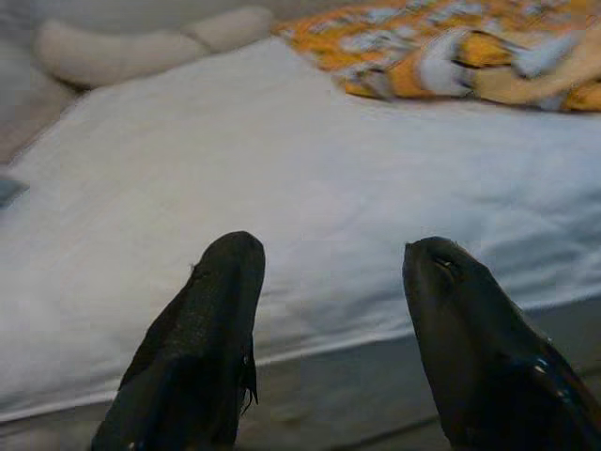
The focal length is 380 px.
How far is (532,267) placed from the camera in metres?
0.41

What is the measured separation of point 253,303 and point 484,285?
0.05m

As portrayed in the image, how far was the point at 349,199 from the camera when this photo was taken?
45.6cm

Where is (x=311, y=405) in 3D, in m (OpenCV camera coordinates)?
(0.009, 0.208, 0.445)

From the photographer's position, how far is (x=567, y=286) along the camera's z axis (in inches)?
16.29

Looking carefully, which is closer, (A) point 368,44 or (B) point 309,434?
(B) point 309,434

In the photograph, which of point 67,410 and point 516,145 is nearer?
point 67,410

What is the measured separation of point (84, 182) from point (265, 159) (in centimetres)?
32.1

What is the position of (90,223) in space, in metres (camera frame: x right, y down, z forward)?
(-0.296, -0.006, 0.526)

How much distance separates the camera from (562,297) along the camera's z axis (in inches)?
16.33

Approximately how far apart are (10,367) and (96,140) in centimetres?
55.9

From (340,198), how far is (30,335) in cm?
37.0

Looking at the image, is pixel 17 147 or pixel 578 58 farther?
pixel 17 147

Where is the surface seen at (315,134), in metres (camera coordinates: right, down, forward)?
(0.020, -0.146, 0.599)

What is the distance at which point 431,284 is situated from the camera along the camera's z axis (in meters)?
0.08

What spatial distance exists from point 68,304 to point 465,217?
446 mm

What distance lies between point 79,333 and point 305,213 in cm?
27.5

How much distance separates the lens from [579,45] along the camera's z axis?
511 millimetres

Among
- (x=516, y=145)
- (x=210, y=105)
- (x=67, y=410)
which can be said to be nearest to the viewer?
(x=67, y=410)

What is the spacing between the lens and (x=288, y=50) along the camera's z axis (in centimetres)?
102.1

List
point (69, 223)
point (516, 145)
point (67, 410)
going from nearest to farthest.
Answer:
point (67, 410)
point (516, 145)
point (69, 223)

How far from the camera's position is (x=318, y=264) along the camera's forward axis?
1.329 ft

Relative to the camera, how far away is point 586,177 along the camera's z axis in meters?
0.42
